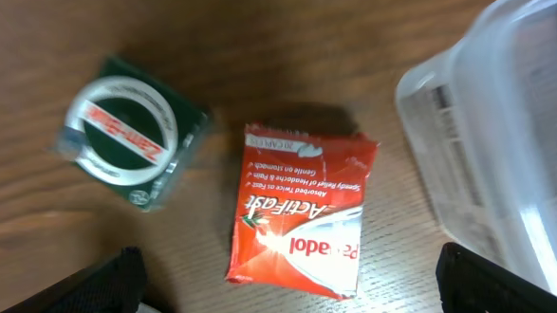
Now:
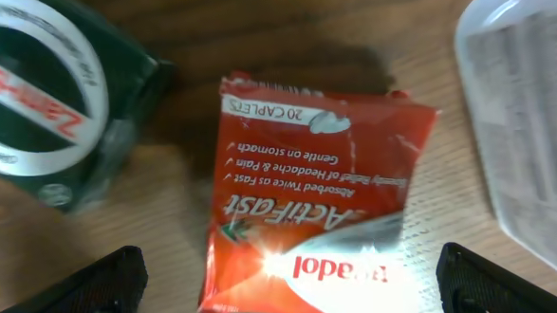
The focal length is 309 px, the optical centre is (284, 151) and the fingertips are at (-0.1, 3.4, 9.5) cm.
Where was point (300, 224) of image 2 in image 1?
[293, 215]
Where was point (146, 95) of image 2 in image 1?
[199, 135]
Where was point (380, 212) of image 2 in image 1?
[343, 207]
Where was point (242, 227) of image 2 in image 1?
[256, 217]
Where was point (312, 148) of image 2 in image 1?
[299, 165]
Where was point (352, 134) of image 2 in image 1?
[323, 157]
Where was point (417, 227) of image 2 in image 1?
[382, 230]
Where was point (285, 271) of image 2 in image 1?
[284, 249]
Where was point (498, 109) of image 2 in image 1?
[422, 143]
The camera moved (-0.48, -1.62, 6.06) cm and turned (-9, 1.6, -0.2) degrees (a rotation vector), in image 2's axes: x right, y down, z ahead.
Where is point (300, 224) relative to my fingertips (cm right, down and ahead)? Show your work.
Match in image 1: (293, 215)
Lens distortion: small
With the camera's turn undone = (293, 215) rotated by (9, -1.6, 0.2) degrees = (284, 166)
Disparity in y = 166 - 224 = -58 px
Pixels from centre = 166 - 151 = 15 px
Depth = (focal length · move down - pixels from centre · move ahead) / disparity = (309 · (-1.62) - 15 · 6.06) / (-58) = (-500.58 - 90.9) / (-58) = -591.48 / (-58) = 10.2 cm
Right of the camera = (x - centre x) · depth / focal length = (300 - 284) · 10.2 / 309 = 0.5 cm
Down from the camera = (y - centre y) · depth / focal length = (224 - 151) · 10.2 / 309 = 2.4 cm
Offset = (right, down, depth) - fingertips = (0.5, 2.4, 10.2) - (-0.1, 3.4, 9.5) = (0.6, -1.0, 0.7) cm
Between the fingers? maybe
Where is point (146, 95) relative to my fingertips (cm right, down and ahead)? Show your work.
Match in image 1: (199, 135)
Lens distortion: small
With the camera's turn undone = (199, 135) rotated by (9, -1.6, 0.2) degrees = (188, 85)
Disparity in x = 188 - 146 = 42 px
Pixels from centre = 188 - 284 = -96 px
Depth = (focal length · move right - pixels from centre · move ahead) / disparity = (309 · (-0.48) - (-96) · 6.06) / 42 = (-148.32 - (-581.76)) / 42 = 433.44 / 42 = 10.3 cm
Right of the camera = (x - centre x) · depth / focal length = (146 - 284) · 10.3 / 309 = -4.6 cm
Down from the camera = (y - centre y) · depth / focal length = (95 - 151) · 10.3 / 309 = -1.9 cm
Offset = (right, down, depth) - fingertips = (-4.6, -1.9, 10.3) - (-0.1, 3.4, 9.5) = (-4.5, -5.3, 0.8) cm
Between the fingers? no
